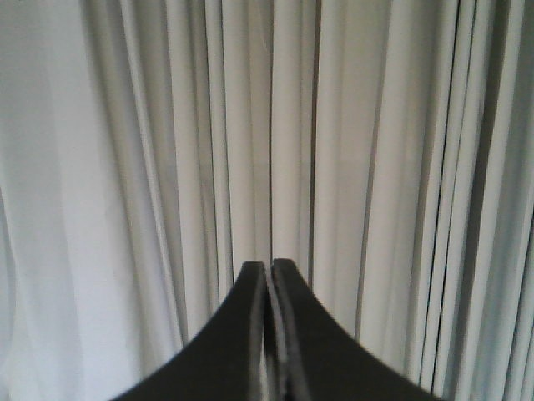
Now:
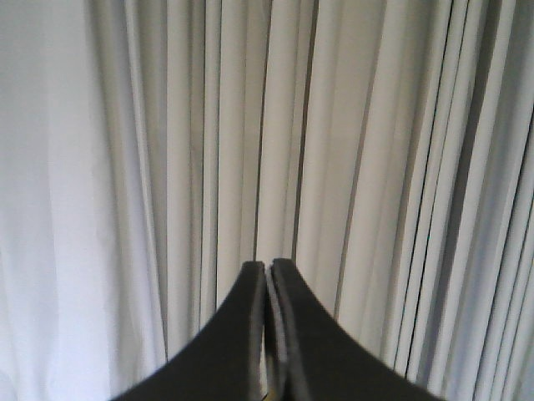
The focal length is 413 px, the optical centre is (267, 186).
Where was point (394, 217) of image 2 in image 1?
[411, 234]
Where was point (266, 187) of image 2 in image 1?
[279, 215]
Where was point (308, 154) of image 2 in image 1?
[318, 179]
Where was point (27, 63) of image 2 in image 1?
[33, 114]
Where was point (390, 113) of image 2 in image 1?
[400, 132]
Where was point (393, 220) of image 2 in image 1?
[410, 238]
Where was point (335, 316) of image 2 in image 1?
[358, 335]
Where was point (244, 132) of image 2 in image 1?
[252, 162]
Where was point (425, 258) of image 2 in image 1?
[446, 274]
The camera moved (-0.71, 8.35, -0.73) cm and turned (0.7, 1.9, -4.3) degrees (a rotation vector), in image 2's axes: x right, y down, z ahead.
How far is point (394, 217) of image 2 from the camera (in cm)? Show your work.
Same point in image 1: (411, 234)
Lens distortion: small
Without the rotation = (411, 234) rotated by (-0.7, -1.9, 4.3) degrees = (392, 249)
Disparity in y = 249 - 217 = 32 px
Pixels from centre = 249 - 186 = 63 px
Depth = (focal length × move down - pixels from centre × move ahead) / disparity = (413 × 8.35 - 63 × (-0.73)) / 32 = (3448.55 - (-45.99)) / 32 = 3494.54 / 32 = 109.2 cm
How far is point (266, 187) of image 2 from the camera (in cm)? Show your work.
Same point in image 1: (279, 215)
Lens distortion: small
Without the rotation = (279, 215) rotated by (-0.7, -1.9, 4.3) degrees = (263, 220)
Disparity in y = 220 - 187 = 33 px
Pixels from centre = 220 - 186 = 34 px
Depth = (focal length × move down - pixels from centre × move ahead) / disparity = (413 × 8.35 - 34 × (-0.73)) / 33 = (3448.55 - (-24.82)) / 33 = 3473.37 / 33 = 105.3 cm
